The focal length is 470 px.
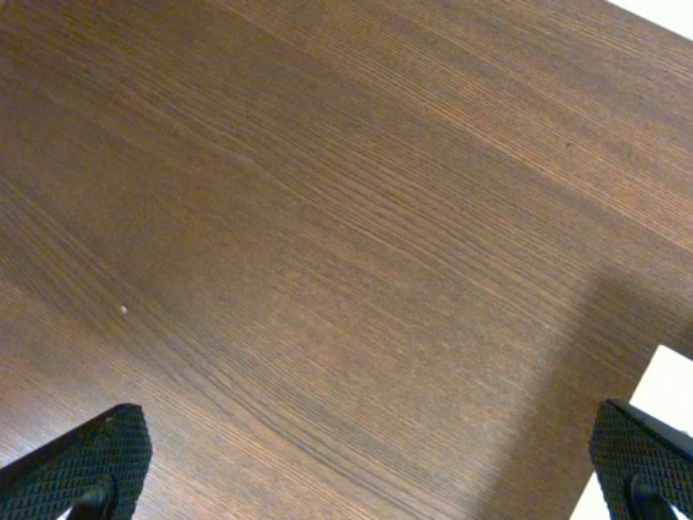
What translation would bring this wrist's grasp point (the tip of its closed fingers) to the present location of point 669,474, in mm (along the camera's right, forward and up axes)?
(45, -26, 1)

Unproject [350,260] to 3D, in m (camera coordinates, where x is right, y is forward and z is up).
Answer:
(0.003, 0.358, -0.001)

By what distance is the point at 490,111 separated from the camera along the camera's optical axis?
1.173 feet

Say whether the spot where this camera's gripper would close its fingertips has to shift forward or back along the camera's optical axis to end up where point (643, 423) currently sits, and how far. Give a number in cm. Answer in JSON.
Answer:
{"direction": "back", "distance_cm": 1.8}

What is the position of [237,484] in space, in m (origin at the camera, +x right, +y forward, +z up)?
(-0.080, 0.349, -0.165)

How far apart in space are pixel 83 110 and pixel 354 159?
23.1 cm

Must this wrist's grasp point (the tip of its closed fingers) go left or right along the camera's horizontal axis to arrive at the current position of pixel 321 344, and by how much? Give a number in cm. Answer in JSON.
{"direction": "left", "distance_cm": 2.3}

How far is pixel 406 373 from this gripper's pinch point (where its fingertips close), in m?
0.256

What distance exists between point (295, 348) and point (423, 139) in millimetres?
188

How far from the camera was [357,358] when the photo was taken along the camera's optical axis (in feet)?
1.143

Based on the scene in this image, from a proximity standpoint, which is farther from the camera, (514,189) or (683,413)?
(514,189)

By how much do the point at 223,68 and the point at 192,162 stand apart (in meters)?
0.082

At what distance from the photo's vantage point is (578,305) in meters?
0.333

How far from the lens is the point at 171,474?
356 mm

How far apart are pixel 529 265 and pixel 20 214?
406 millimetres

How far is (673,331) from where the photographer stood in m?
0.323

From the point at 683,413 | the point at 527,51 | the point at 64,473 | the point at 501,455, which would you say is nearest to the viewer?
the point at 64,473

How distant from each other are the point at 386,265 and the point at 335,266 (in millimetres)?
38

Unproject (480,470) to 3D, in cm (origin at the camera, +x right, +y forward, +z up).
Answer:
(9.6, 32.8, -15.0)

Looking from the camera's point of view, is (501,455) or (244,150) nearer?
(501,455)

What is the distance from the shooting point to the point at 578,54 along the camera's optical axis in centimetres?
35.4

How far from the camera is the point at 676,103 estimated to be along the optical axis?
0.340 m

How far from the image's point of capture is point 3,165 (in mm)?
402

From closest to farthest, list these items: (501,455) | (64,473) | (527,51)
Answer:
(64,473)
(501,455)
(527,51)

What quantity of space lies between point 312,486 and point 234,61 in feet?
1.106

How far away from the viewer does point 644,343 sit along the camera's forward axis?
324mm
